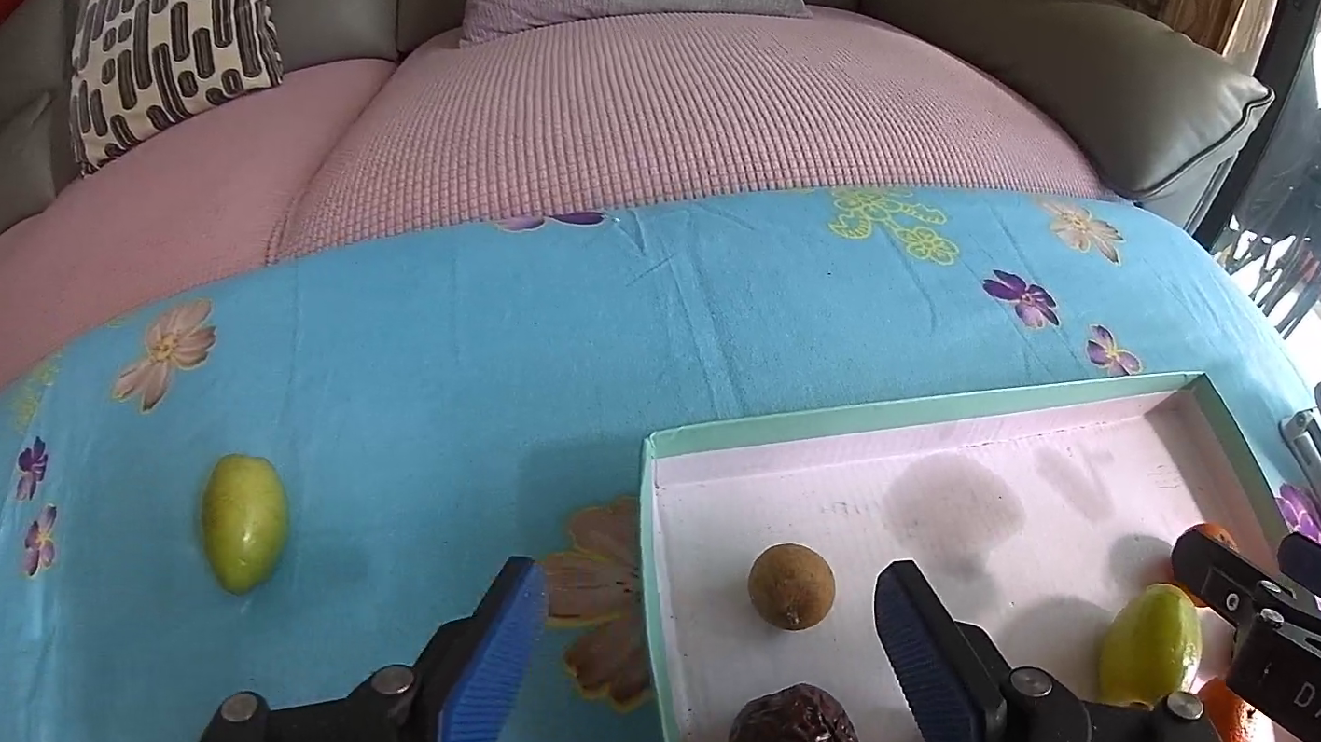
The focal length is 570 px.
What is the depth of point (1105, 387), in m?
0.203
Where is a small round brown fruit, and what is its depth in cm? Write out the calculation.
Position in the image: (792, 586)
Opposite edges: (747, 587), (835, 587)
Size in pixels = 835 - 747 = 88 px
Real size ≈ 2.6 cm
Depth = focal length · real size / size in pixels = 570 · 2.6 / 88 = 16.8 cm
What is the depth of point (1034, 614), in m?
0.169
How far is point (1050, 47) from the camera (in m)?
0.452
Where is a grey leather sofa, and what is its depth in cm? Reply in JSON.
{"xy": [1051, 27], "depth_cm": 45.0}
